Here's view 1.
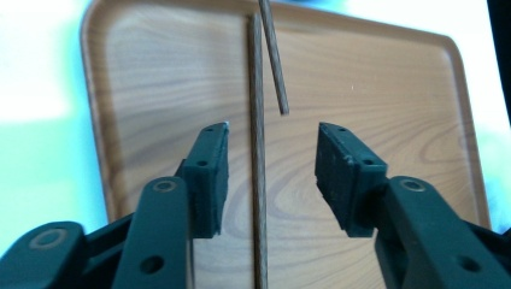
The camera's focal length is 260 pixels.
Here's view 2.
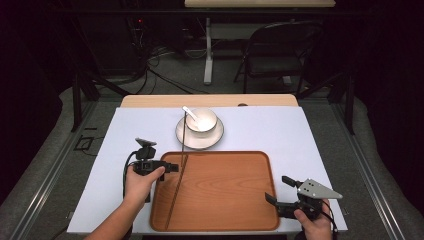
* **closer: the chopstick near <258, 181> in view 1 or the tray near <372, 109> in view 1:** The chopstick.
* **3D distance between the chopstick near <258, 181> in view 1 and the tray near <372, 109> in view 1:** 5 in.
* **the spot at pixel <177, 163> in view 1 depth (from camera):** 5 in.
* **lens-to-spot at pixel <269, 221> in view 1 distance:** 6 in.
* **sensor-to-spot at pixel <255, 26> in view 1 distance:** 6 in.
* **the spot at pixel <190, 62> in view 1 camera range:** 5 in.
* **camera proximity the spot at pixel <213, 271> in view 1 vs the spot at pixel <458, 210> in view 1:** The spot at pixel <213, 271> in view 1.
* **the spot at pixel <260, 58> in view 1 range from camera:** 6 in.
